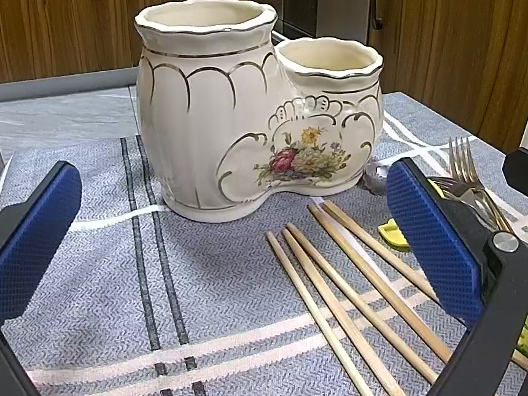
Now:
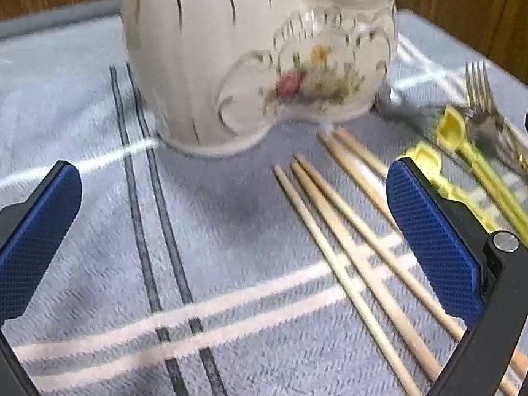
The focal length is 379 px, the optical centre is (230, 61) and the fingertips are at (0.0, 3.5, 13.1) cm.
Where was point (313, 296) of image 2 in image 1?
[297, 342]
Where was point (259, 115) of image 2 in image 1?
[255, 187]
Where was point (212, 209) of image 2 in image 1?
[210, 266]
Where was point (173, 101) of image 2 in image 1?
[178, 172]
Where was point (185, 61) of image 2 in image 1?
[191, 138]
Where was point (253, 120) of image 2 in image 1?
[250, 192]
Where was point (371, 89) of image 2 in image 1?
[357, 166]
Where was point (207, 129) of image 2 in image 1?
[208, 197]
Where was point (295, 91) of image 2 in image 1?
[287, 167]
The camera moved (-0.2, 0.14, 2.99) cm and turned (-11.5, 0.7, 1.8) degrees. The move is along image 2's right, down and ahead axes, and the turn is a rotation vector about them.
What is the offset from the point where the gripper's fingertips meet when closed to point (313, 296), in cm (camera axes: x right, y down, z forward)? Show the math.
Same point in image 1: (297, 342)
Lens distortion: too large to triangulate
Estimated depth ≈ 14.1 cm
Right of the camera ≈ 3.7 cm
Down from the camera ≈ 10.4 cm
From the fingertips = (right, down, depth) − fingertips = (3.7, 10.4, 14.1) − (0.0, 3.5, 13.1) = (3.7, 6.9, 1.0) cm
Between the fingers? no
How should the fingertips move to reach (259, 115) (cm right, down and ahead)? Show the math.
Same point in image 1: (255, 187)
Lens distortion: small
With the camera's turn undone = (255, 187) rotated by (11.5, -0.7, -1.8) degrees = (252, 106)
Shift in y = 106 − 115 = -9 px, too small to triangulate
Estimated depth ≈ 21.2 cm
Right of the camera = (x − centre x) × depth / focal length = (259 − 230) × 21.2 / 379 = 1.6 cm
Down from the camera = (y − centre y) × depth / focal length = (115 − 61) × 21.2 / 379 = 3.0 cm
From the fingertips = (right, down, depth) − fingertips = (1.6, 3.0, 21.2) − (0.0, 3.5, 13.1) = (1.6, -0.5, 8.1) cm
Between the fingers? no
